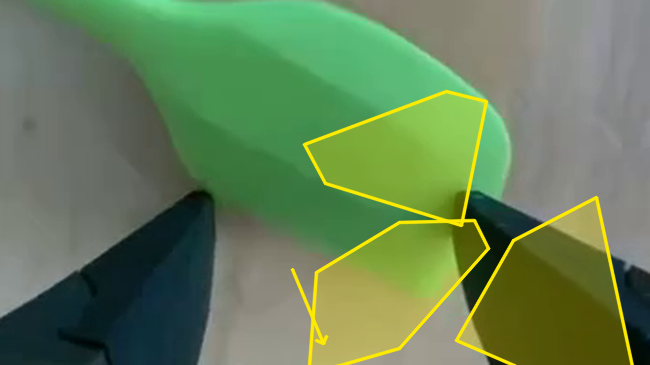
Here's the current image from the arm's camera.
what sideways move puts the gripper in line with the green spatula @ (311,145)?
0.3 inches to the left

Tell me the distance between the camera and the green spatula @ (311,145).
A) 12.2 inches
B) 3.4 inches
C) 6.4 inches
B

